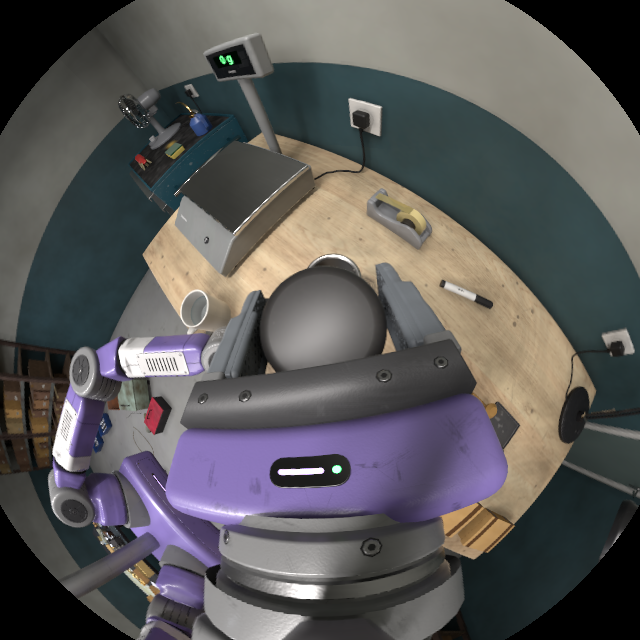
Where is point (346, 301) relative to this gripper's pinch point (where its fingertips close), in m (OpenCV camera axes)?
(0.012, 0.009, -0.043)

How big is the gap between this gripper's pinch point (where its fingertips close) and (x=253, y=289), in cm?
37.7

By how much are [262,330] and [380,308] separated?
0.204 ft

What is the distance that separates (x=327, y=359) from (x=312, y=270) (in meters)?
0.047

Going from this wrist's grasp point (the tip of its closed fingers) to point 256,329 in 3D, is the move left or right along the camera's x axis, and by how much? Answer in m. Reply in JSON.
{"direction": "left", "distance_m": 0.038}

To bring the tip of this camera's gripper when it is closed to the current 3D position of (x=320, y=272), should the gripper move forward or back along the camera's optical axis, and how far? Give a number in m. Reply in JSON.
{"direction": "back", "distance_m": 0.038}

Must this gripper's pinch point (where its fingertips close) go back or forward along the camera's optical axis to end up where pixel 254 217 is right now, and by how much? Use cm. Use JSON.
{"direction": "forward", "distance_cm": 26.7}

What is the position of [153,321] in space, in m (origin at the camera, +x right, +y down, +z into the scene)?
(-1.502, 0.014, 1.621)

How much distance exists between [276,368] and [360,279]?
0.207 ft

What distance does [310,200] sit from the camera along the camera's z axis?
51.4cm

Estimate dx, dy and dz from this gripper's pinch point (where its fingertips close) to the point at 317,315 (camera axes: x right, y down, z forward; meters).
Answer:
(-0.002, 0.016, -0.042)

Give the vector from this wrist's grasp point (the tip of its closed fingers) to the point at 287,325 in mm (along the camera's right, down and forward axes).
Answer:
(-17, 21, -40)

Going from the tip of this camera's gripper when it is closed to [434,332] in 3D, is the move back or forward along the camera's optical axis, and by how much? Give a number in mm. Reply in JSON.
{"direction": "back", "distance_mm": 73}

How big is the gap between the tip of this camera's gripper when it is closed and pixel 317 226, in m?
0.399

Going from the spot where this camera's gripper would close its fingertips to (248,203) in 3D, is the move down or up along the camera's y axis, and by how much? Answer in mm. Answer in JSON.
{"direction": "up", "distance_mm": 232}

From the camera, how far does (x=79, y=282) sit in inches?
43.41

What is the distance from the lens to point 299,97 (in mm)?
383

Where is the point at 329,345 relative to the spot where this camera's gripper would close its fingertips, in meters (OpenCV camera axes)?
(0.004, 0.031, -0.045)

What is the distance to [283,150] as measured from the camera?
0.573 meters

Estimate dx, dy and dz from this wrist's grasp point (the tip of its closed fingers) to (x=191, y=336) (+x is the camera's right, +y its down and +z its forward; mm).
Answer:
(-210, 45, 168)
